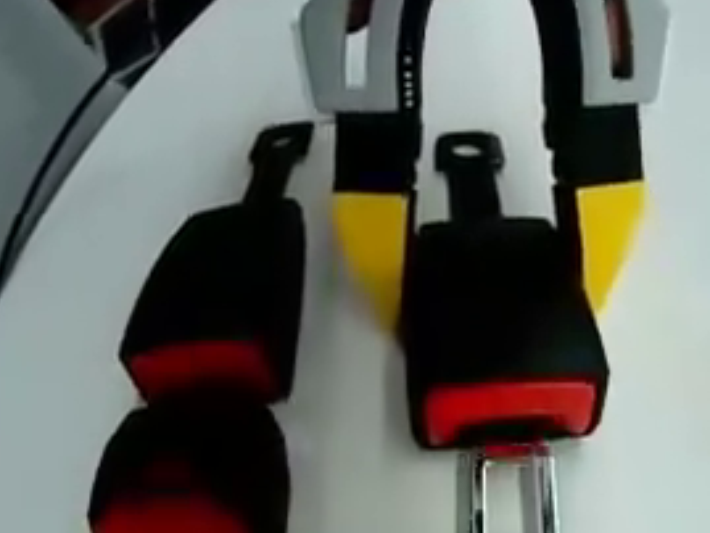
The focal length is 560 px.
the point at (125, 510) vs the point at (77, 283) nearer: The point at (125, 510).
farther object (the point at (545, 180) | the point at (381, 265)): The point at (545, 180).
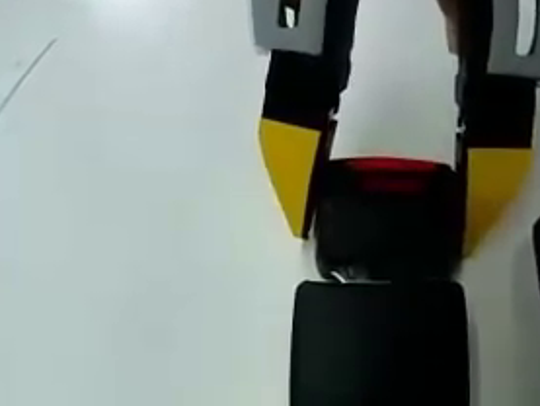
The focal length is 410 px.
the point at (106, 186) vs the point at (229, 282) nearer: The point at (229, 282).
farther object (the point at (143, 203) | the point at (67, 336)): The point at (143, 203).
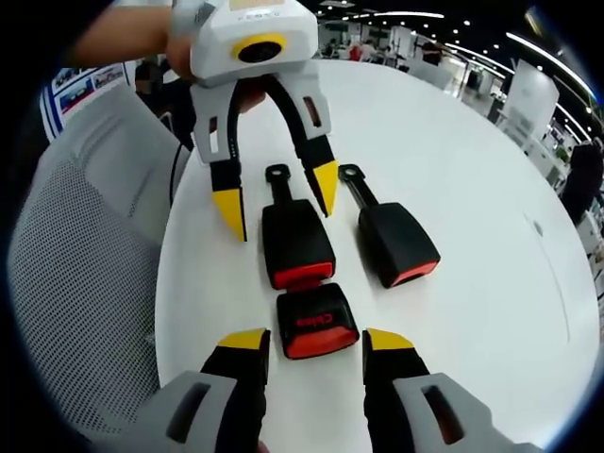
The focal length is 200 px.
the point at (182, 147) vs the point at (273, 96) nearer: The point at (273, 96).
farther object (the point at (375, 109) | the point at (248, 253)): The point at (375, 109).
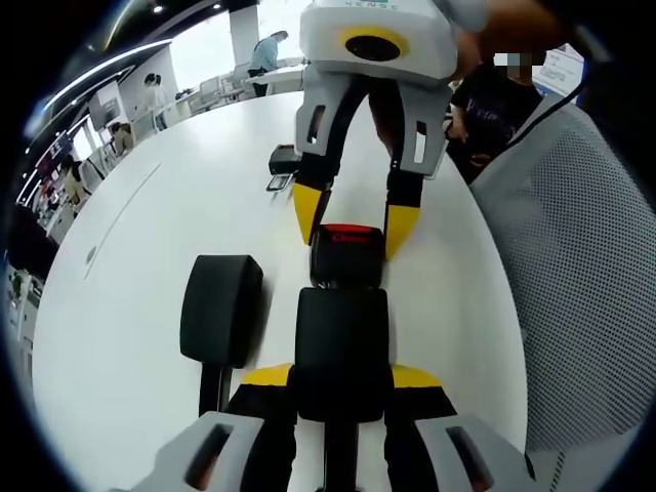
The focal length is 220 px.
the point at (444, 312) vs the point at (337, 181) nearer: The point at (444, 312).
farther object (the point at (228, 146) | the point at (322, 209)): The point at (228, 146).
